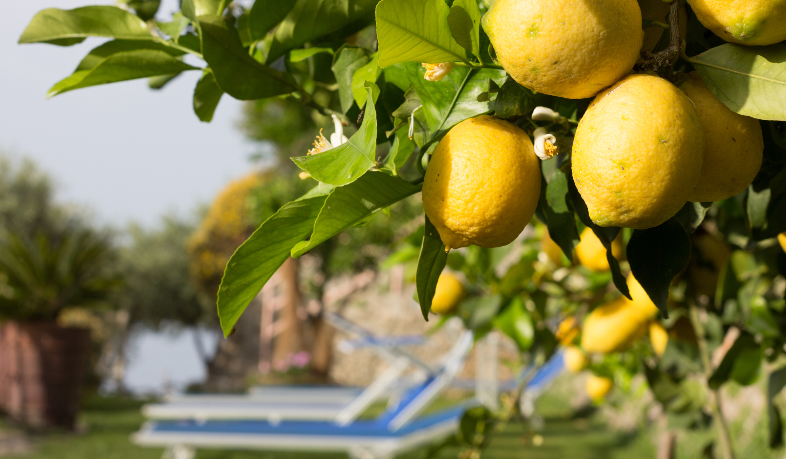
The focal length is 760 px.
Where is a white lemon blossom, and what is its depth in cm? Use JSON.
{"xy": [325, 143], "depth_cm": 43.3}
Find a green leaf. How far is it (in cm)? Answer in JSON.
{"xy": [122, 70], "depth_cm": 43.4}
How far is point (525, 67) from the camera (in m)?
0.325
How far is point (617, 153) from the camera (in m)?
0.315
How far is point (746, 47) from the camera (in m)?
0.334
